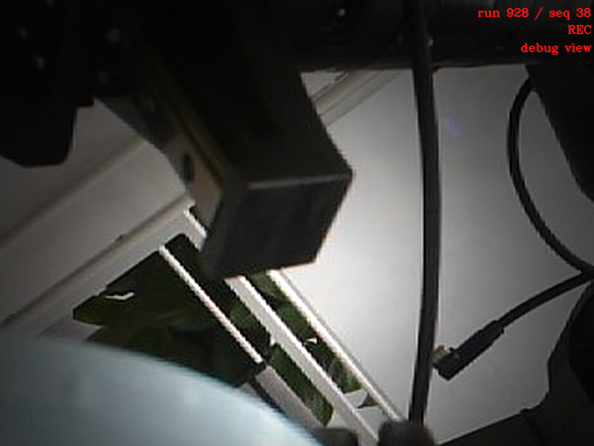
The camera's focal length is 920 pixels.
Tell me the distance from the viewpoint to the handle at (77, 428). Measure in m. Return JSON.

{"estimate_m": 0.07}

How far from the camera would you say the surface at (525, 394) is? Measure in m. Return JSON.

{"estimate_m": 1.31}

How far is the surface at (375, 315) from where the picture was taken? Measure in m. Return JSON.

{"estimate_m": 1.28}

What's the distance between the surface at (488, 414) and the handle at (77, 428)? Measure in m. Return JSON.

{"estimate_m": 1.31}

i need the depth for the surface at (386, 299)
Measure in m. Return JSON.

{"estimate_m": 1.27}

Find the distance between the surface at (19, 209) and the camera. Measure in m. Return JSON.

{"estimate_m": 1.59}

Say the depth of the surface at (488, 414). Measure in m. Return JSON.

{"estimate_m": 1.32}

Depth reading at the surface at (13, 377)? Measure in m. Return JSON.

{"estimate_m": 0.07}

